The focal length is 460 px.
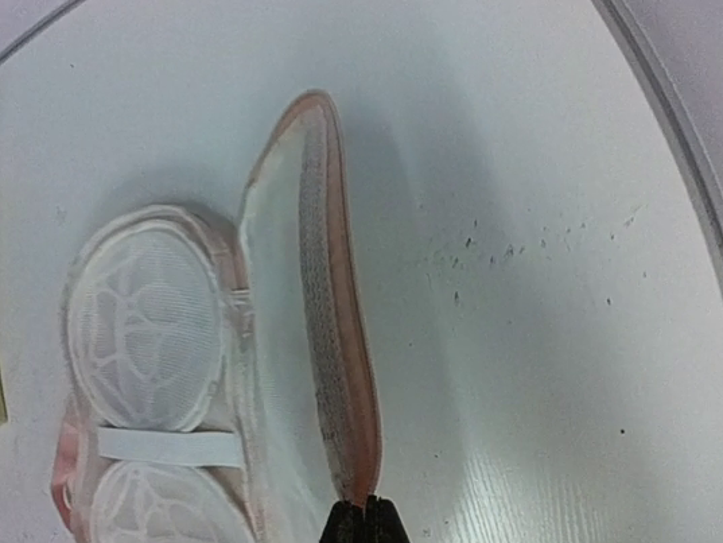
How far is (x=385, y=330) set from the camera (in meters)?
0.28

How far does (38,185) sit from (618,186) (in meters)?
0.48

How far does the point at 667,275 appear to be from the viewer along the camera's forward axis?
0.800ft

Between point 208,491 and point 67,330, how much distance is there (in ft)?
0.55

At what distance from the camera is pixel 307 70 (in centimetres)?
31.7

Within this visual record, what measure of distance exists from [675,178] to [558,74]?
105 millimetres

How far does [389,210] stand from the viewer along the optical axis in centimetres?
28.7

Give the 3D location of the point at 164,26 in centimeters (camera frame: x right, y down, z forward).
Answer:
(-18.0, -22.6, 36.0)

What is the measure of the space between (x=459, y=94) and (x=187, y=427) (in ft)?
0.92

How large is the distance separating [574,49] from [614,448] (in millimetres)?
265

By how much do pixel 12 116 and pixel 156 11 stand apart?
210 mm

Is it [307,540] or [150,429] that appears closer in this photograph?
[307,540]

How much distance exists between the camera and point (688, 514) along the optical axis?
0.709 ft

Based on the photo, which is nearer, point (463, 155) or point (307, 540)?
point (307, 540)

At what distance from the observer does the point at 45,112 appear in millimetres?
382

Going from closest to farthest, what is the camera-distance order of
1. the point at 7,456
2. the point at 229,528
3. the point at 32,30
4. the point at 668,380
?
1. the point at 668,380
2. the point at 229,528
3. the point at 7,456
4. the point at 32,30

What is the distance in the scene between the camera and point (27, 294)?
34.9 cm

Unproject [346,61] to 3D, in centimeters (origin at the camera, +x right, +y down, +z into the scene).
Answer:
(-1.1, -15.2, 31.1)

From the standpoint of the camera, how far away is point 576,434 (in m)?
0.24

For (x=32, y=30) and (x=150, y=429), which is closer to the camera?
(x=150, y=429)

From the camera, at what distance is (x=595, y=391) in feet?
0.80

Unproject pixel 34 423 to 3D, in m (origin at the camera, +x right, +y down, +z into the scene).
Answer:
(-0.294, 0.134, 0.328)

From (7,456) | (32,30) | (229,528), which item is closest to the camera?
(229,528)
